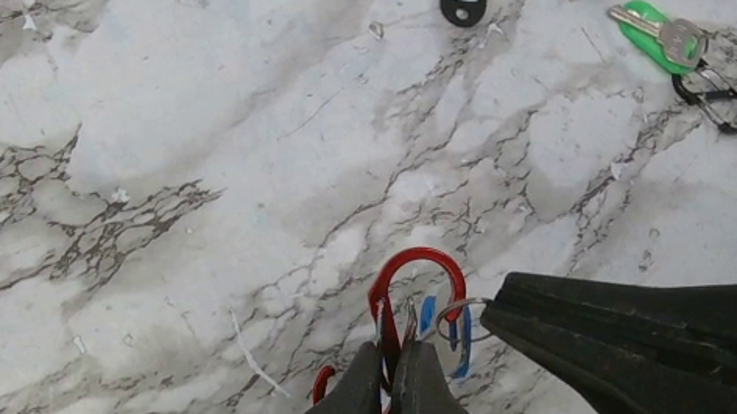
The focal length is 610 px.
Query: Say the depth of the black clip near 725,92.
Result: Roughly 32.2 cm from the viewpoint.
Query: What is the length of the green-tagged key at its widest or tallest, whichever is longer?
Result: 4.7 cm, roughly.
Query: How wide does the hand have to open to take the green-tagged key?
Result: 2.3 cm, roughly.
